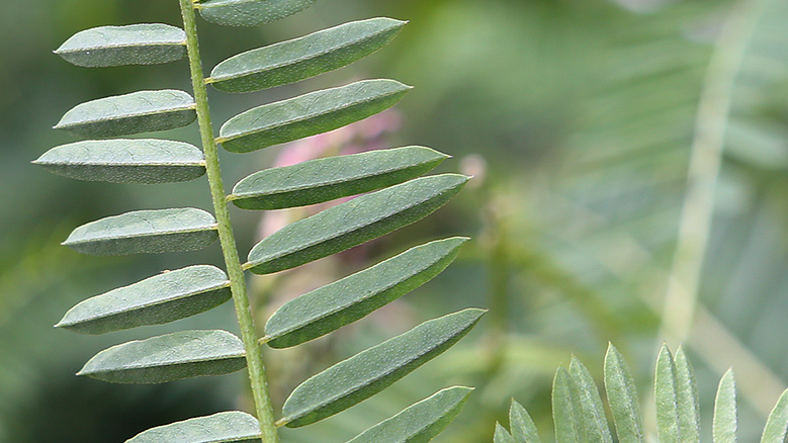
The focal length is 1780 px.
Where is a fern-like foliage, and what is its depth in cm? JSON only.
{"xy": [207, 232], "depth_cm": 18.5}
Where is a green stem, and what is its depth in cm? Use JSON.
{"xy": [266, 416], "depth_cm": 18.2}
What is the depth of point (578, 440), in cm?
18.4
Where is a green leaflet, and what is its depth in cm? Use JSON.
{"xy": [351, 222], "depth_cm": 18.4}
